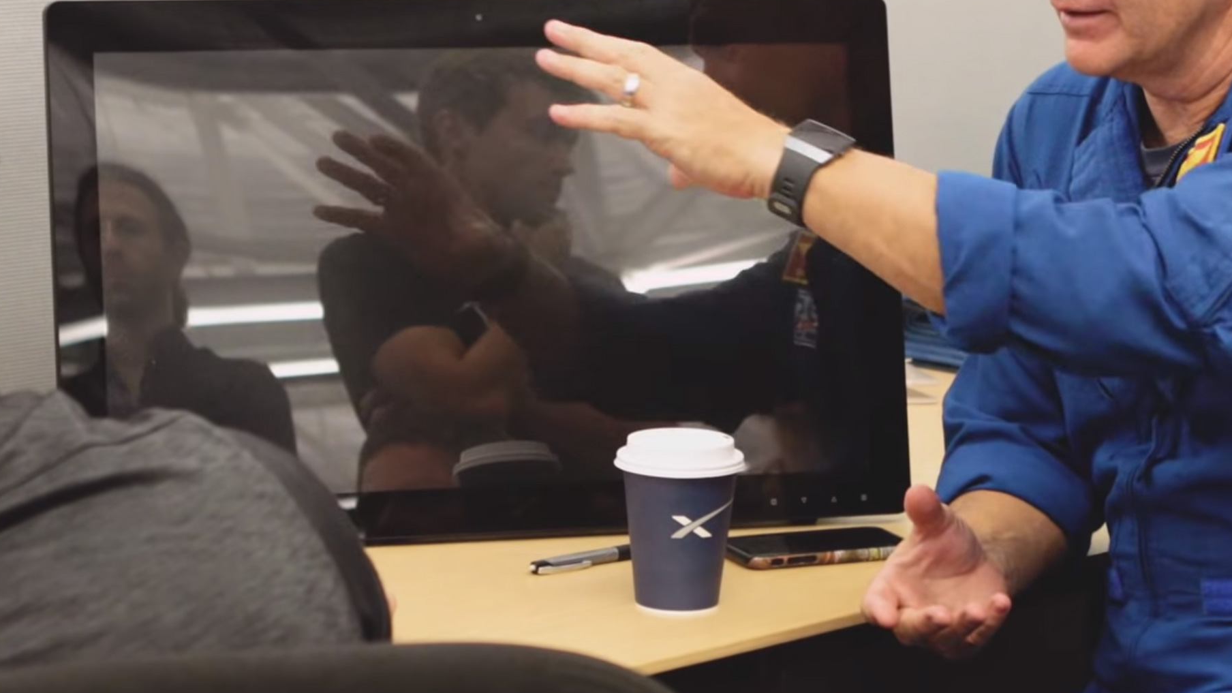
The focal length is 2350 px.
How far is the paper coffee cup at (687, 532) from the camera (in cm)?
155.7
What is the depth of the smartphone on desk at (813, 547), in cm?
172.0
